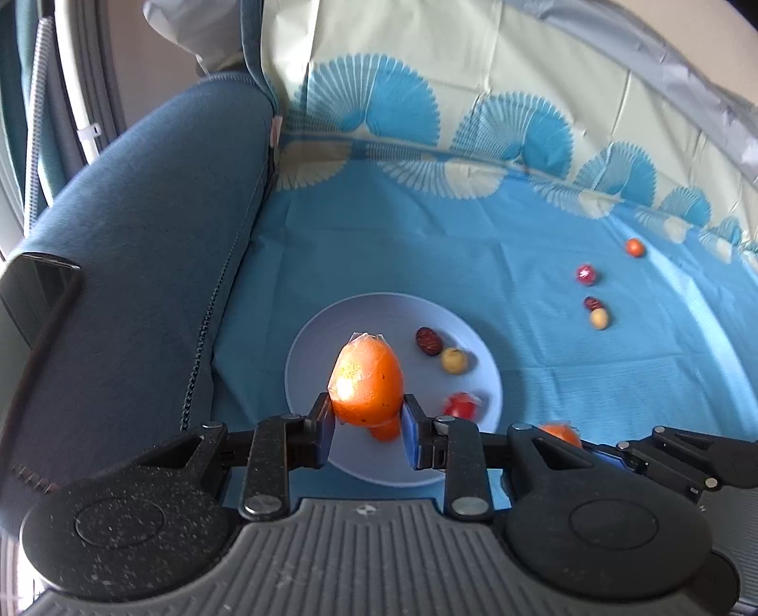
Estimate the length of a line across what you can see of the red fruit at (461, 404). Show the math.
Physical span ~ 2.8 cm
Edges: (445, 401), (476, 408)
Span in the image = sqrt((476 - 445)**2 + (408 - 401)**2) = 32 px
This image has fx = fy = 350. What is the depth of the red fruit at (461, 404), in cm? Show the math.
Distance = focal length * physical span / span in the image = 350 * 2.8 / 32 = 30.6 cm
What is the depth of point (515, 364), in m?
0.360
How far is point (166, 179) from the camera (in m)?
0.272
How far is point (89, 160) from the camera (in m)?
0.489
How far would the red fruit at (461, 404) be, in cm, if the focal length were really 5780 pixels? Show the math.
Distance = focal length * physical span / span in the image = 5780 * 2.8 / 32 = 505.7 cm
